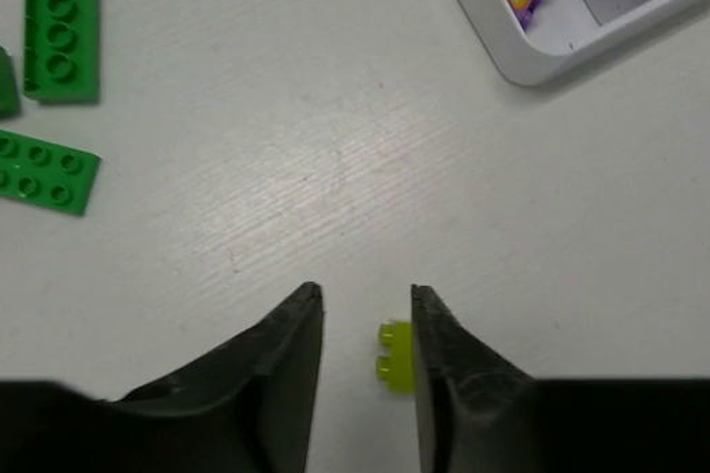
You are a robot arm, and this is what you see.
If you nudge a selection box from the yellow-green lego located at column 393, row 368 to the green brick located at column 48, row 175 on this image using arrow keys, do you press left or right? Format: JSON Answer: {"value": "left"}
Drag the green brick located at column 48, row 175 horizontally toward the nearest side edge of the frame. Which of its sides is at the back, right or left? Format: JSON Answer: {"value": "right"}
